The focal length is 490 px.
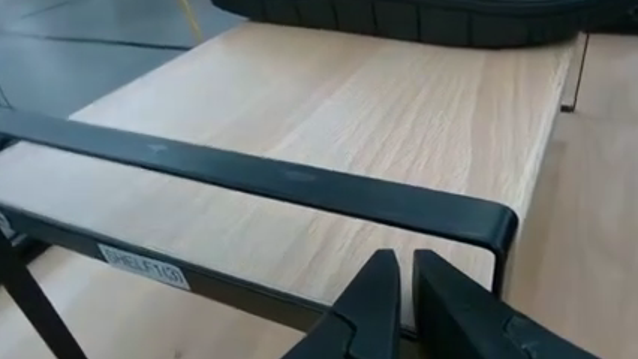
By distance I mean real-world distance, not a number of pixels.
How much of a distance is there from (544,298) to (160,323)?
0.234m

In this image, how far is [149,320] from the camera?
0.312m

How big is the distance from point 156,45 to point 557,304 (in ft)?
12.132

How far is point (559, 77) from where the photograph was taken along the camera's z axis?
0.201 metres

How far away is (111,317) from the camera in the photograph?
32.0 cm

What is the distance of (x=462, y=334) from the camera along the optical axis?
0.069 m

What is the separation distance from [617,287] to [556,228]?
2.37 inches

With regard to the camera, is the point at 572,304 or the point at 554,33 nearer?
the point at 554,33

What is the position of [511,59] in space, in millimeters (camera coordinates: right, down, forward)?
(91, -57, 222)

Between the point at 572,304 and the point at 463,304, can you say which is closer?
the point at 463,304

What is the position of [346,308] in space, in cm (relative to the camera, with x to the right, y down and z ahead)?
(0.4, 2.0, 7.5)

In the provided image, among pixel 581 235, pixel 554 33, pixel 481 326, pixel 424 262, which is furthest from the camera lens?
pixel 581 235

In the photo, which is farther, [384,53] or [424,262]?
[384,53]

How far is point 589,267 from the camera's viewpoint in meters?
0.290

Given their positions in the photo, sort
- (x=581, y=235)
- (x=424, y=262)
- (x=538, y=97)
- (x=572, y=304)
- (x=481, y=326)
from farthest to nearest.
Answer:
1. (x=581, y=235)
2. (x=572, y=304)
3. (x=538, y=97)
4. (x=424, y=262)
5. (x=481, y=326)

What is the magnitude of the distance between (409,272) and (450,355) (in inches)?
1.46

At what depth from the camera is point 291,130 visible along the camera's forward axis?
196mm

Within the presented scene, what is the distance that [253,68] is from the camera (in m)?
0.253

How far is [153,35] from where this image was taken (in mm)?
3785

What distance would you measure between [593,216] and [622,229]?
0.068 ft

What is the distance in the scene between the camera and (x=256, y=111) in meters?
0.213

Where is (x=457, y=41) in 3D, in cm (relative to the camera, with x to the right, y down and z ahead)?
(7.0, -6.9, 23.8)

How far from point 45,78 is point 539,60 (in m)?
3.677
